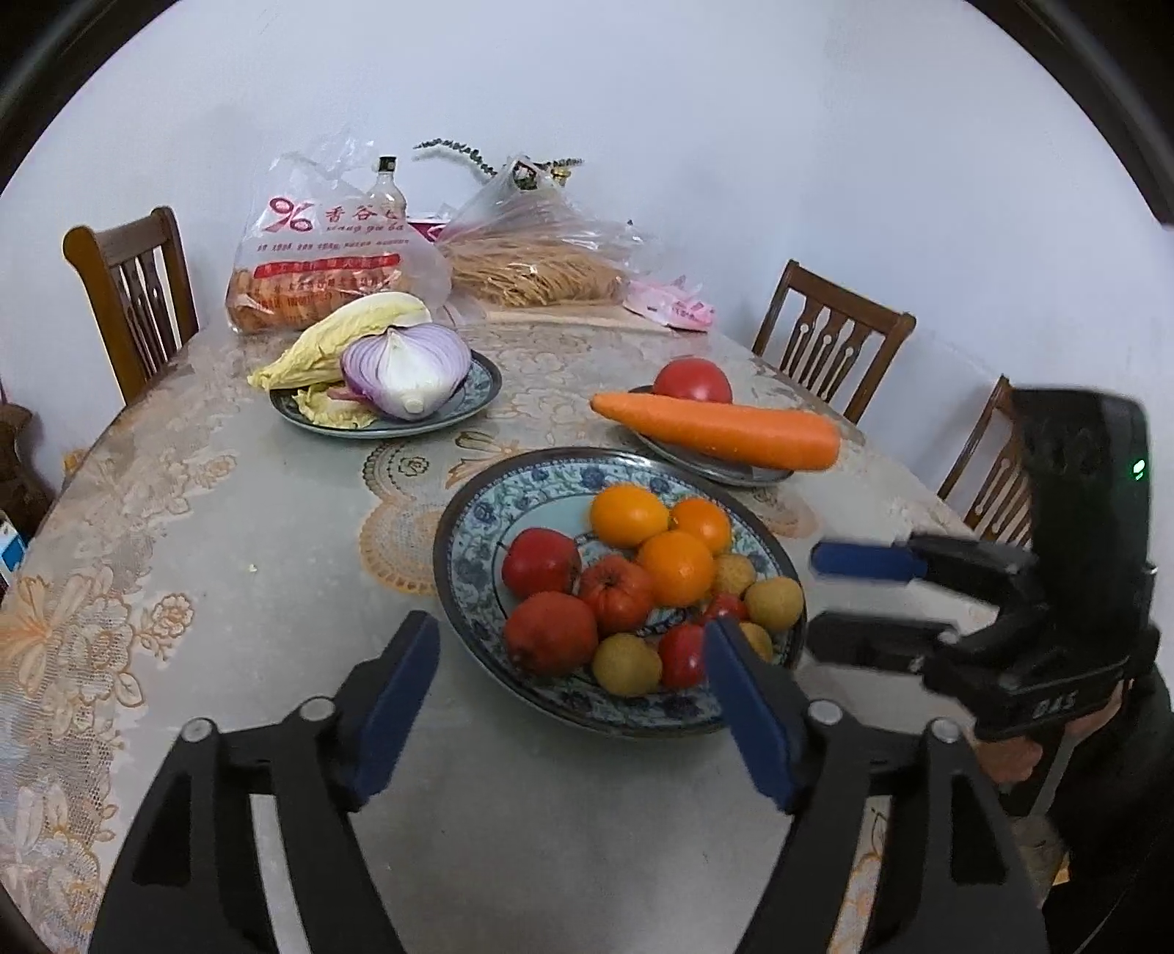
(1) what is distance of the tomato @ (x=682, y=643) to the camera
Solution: 15.6 cm
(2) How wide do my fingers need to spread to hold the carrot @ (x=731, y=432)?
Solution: 3.5 cm
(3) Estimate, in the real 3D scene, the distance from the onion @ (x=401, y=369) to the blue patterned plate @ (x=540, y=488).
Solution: 11.6 cm
